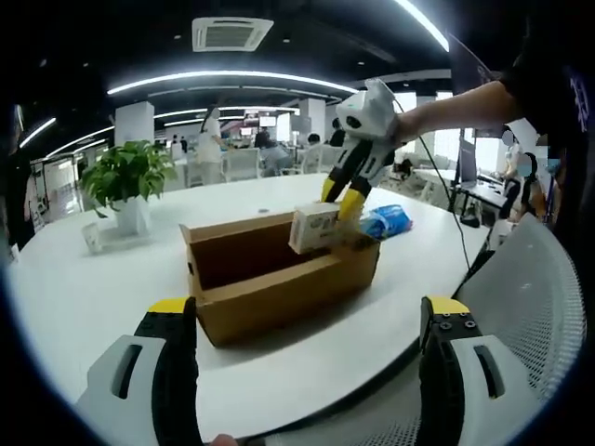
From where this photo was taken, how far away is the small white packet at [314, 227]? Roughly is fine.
26 cm

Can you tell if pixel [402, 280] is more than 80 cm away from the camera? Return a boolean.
false

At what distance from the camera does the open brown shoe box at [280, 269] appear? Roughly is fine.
38 cm

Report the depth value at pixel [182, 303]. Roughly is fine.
9 cm

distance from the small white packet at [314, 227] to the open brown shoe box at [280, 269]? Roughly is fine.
17 cm

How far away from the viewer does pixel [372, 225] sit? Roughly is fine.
47 cm

